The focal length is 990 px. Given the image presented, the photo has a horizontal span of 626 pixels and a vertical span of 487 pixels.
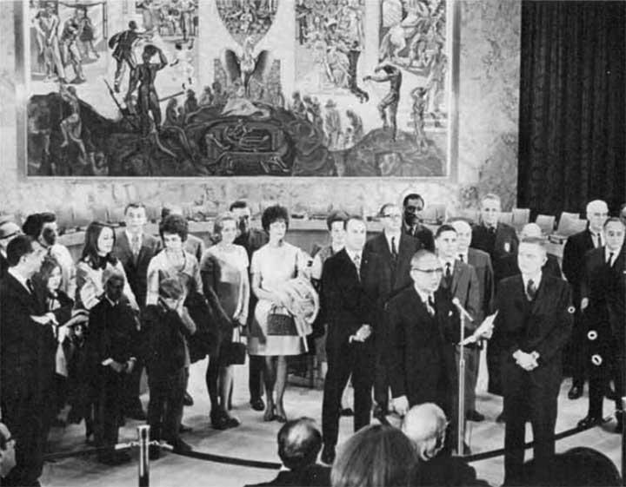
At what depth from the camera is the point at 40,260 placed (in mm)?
6957

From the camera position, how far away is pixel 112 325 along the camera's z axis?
768 centimetres

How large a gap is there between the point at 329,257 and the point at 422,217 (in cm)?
806

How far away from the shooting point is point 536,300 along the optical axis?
7062 mm

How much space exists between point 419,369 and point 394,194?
10.2 metres

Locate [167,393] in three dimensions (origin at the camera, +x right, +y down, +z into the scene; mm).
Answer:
(-1151, 1189, 7816)

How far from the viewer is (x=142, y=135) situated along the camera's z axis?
16.3 metres

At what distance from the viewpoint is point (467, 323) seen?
8.04 metres

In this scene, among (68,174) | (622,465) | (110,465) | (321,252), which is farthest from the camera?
(68,174)

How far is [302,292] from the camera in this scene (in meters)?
8.55

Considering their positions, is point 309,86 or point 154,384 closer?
point 154,384

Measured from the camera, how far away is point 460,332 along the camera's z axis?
7574 mm

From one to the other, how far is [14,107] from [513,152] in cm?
845

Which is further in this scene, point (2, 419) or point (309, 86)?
point (309, 86)

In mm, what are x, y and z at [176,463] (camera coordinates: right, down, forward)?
(-1059, 1719, 7699)

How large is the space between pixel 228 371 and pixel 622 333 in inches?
136

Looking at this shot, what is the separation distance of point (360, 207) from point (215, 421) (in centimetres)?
863

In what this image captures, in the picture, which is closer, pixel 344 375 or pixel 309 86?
pixel 344 375

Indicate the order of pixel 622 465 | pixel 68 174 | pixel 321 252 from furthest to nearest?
pixel 68 174
pixel 321 252
pixel 622 465

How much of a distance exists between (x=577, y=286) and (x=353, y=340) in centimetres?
293

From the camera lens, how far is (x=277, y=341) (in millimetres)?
8602

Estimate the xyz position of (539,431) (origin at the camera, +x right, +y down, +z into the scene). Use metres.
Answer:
(1.60, 1.33, 6.97)

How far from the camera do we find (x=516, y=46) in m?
17.1
